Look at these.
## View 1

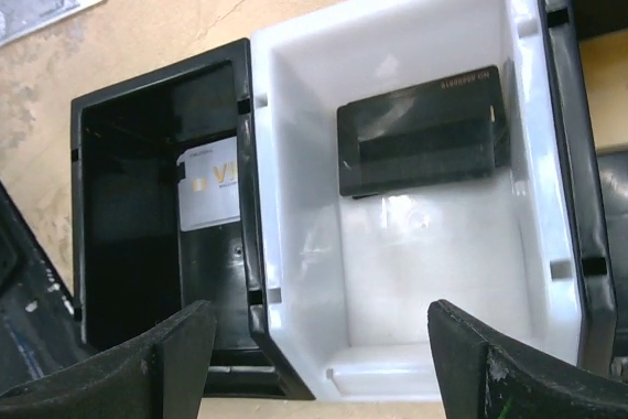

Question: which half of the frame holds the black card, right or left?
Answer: right

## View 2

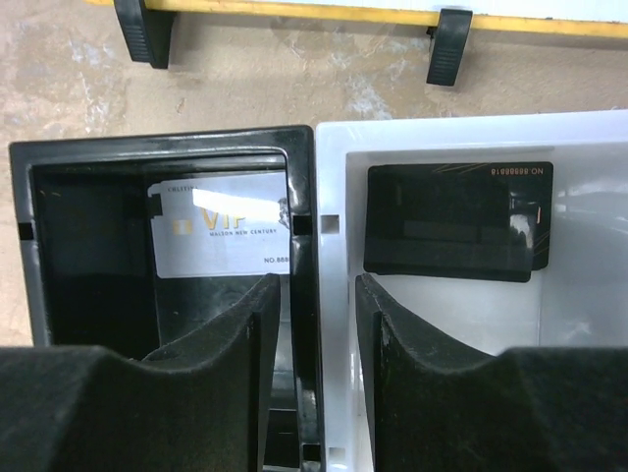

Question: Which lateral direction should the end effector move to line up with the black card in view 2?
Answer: right

